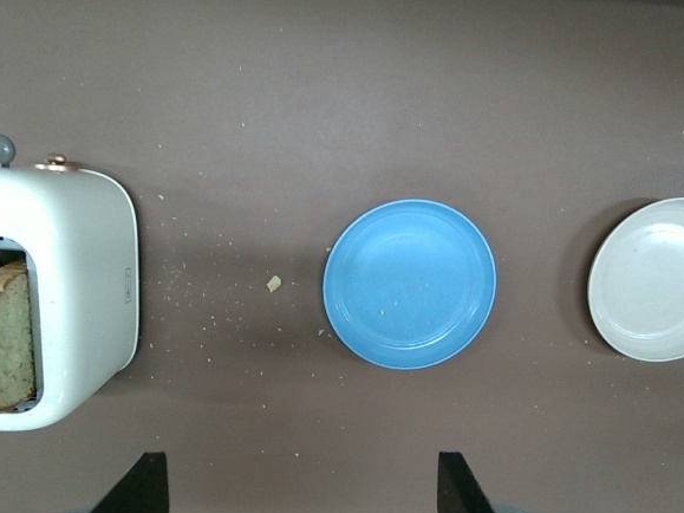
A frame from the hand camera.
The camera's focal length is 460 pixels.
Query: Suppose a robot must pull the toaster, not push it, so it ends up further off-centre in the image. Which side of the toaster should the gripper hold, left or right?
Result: left
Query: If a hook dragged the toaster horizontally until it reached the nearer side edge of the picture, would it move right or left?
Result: left
